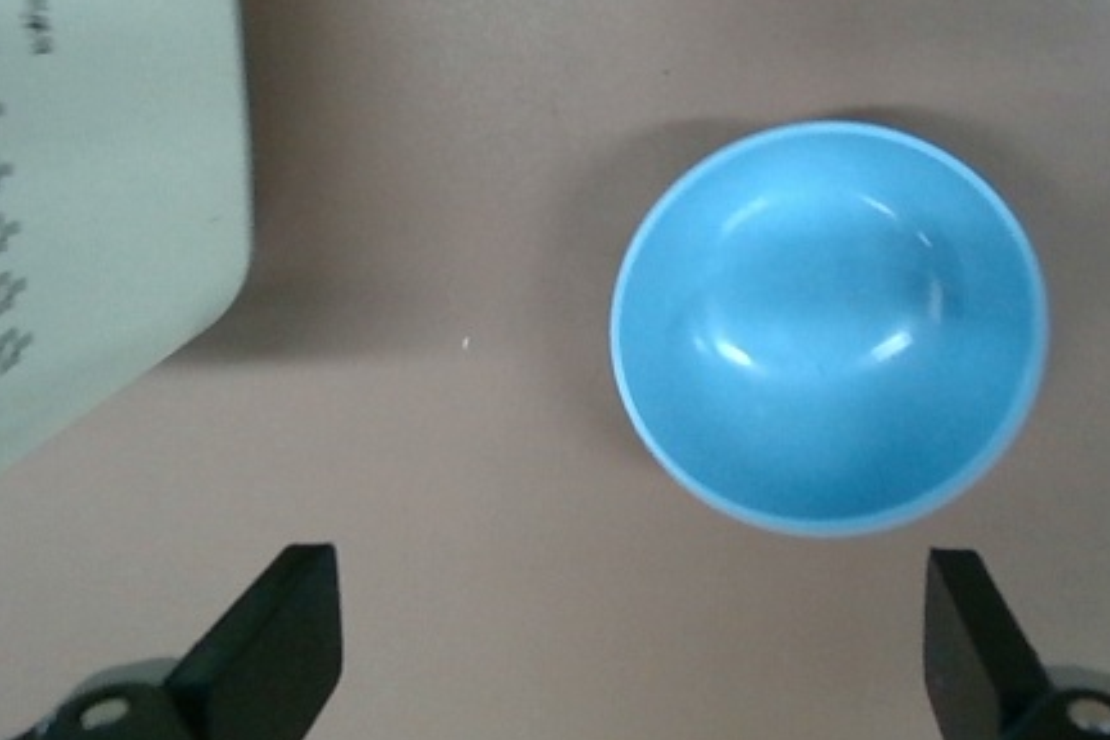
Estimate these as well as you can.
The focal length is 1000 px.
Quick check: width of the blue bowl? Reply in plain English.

Best guess: 13.6 cm.

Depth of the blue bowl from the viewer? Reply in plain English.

Depth: 34.8 cm.

